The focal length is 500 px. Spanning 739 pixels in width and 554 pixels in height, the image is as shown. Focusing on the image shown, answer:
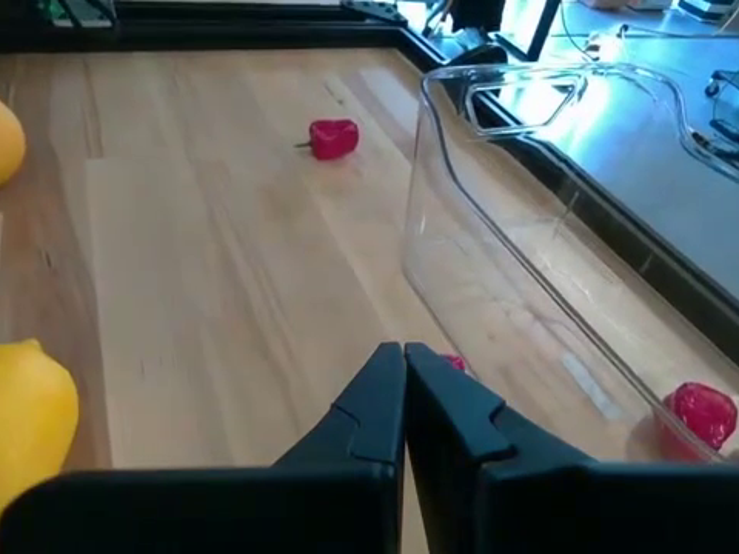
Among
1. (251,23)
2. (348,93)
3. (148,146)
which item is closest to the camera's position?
(148,146)

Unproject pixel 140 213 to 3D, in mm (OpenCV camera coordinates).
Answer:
(-138, -38, 299)

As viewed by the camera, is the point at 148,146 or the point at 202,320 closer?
the point at 202,320

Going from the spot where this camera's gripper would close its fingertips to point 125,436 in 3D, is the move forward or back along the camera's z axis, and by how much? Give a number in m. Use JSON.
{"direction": "forward", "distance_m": 0.092}

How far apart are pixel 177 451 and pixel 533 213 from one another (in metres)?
0.28

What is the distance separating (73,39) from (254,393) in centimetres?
38.5

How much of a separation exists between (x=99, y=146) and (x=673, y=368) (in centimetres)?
38.4

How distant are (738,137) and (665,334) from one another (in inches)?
121.83

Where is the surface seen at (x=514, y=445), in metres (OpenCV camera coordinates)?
(0.018, 0.021, 0.063)

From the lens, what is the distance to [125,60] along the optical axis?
439 mm

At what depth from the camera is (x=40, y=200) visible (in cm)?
29.3

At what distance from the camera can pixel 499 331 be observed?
276 mm

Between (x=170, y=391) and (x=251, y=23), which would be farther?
(x=251, y=23)

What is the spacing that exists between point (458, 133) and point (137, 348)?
0.32 m

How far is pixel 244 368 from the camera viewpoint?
233 mm

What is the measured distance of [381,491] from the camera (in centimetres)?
3.5

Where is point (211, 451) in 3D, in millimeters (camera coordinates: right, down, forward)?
(-64, 71, 202)

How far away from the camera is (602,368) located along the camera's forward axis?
26.7 centimetres

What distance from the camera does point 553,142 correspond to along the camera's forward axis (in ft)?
1.36

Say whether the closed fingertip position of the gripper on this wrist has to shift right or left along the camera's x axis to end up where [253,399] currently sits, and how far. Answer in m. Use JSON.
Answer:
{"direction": "left", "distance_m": 0.061}

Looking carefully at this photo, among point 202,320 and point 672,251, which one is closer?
point 202,320

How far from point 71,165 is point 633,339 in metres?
0.36

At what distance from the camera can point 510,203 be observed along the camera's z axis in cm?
36.8

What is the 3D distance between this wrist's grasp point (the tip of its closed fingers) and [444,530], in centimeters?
4.0

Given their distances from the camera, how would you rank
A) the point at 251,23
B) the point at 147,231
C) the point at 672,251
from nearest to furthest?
the point at 147,231
the point at 672,251
the point at 251,23

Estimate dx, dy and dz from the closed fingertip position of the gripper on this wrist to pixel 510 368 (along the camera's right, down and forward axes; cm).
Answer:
(6.3, 2.8, 14.9)

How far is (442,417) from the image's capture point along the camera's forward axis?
7.3 cm
